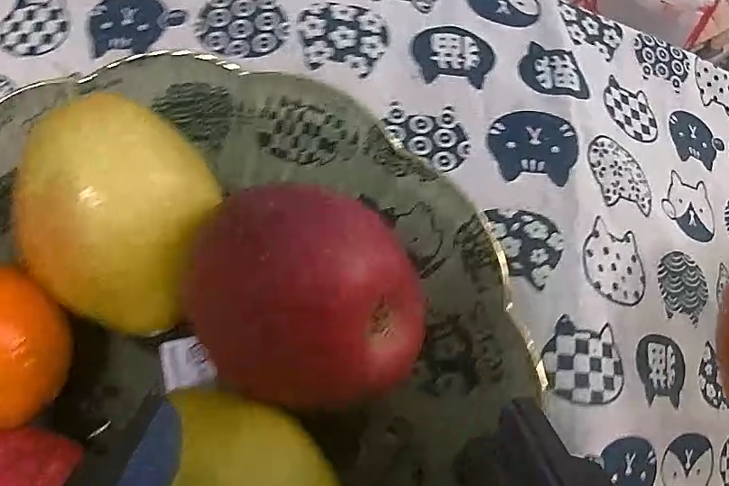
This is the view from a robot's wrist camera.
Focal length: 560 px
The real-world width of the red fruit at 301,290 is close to seventy millimetres.
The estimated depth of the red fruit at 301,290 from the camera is one hundred forty-three millimetres.
